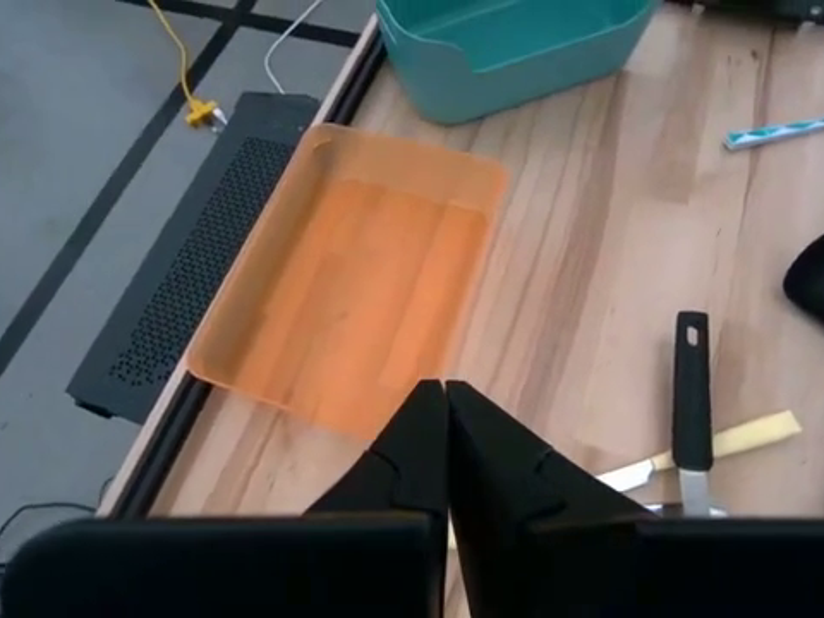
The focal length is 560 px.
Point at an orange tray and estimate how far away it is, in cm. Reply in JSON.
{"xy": [330, 325], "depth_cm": 49.2}
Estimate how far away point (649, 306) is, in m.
0.470
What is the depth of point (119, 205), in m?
1.661
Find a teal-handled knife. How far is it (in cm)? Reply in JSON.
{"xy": [751, 138], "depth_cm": 52.1}
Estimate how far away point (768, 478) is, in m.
0.404
